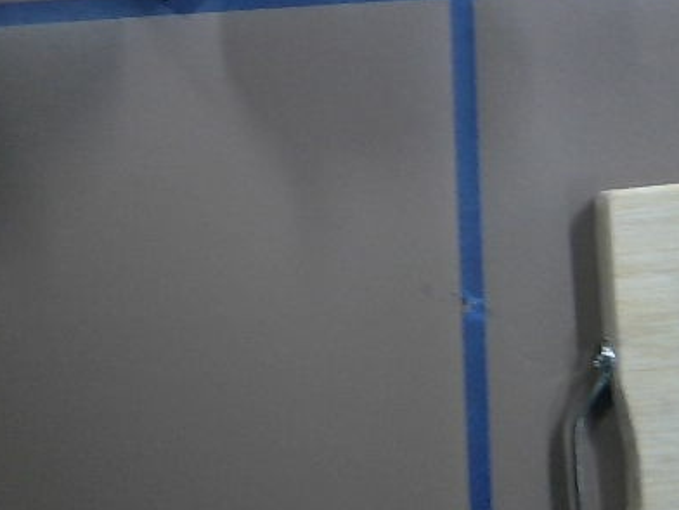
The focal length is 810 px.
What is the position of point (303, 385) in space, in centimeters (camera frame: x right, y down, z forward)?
(-1.5, 5.5, 33.9)

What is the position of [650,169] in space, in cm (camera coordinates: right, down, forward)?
(12.9, -3.5, 33.4)

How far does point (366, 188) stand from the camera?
1.108ft

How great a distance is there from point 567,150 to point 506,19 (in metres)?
0.059

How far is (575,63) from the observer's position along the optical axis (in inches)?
13.18

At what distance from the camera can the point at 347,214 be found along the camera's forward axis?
33.8cm

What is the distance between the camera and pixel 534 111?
33.6 centimetres

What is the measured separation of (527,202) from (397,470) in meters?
0.125

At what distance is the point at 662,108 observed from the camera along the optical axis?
1.096ft

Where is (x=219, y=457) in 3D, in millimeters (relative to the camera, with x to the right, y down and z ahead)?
(-51, 85, 340)

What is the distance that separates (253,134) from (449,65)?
0.284ft

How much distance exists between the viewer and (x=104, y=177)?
0.339m

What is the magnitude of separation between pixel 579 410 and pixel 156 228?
0.632 ft

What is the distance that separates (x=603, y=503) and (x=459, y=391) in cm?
7.6

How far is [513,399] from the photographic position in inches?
13.28

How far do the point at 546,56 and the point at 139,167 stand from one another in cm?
17.6

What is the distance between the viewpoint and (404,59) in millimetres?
337

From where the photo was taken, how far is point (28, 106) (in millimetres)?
339
